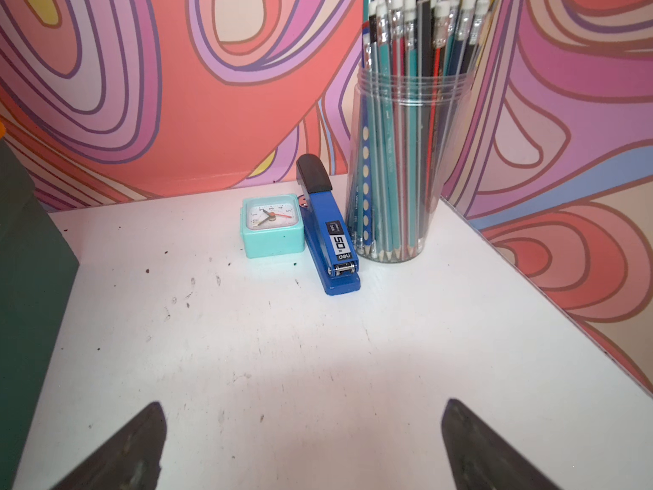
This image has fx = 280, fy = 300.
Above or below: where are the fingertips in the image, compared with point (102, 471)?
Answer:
Above
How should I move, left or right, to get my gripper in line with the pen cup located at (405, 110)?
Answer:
Right
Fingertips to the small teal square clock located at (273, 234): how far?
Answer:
20.3 cm
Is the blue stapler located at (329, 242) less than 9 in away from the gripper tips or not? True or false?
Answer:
True
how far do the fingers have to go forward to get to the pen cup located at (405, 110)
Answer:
16.3 cm
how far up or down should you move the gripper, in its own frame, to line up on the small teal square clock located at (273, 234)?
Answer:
2.2 cm down
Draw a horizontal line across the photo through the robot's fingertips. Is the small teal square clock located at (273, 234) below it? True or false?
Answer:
False
